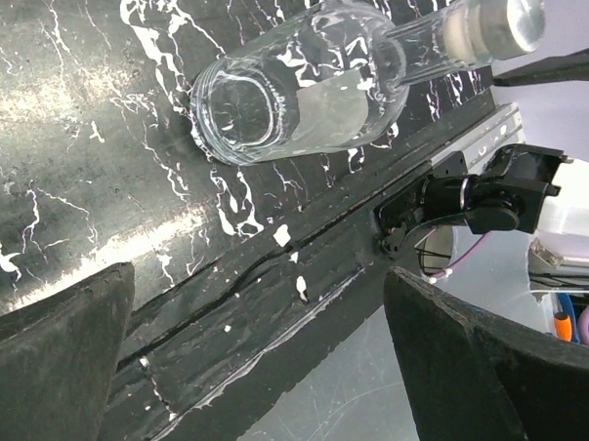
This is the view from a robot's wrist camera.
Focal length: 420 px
<question>Seen from the camera, is the motion left or right when the hand shifts sideways from where the bottle at <301, 95> is to where the silver cap at <511, 14> is?
Options: right | left</question>
<answer>right</answer>
<question>To make the bottle at <301, 95> bump the silver cap at <511, 14> by a sideways shove, should the shove go leftward or rightward, as the camera sees it?
Options: leftward | rightward</question>
<answer>rightward</answer>
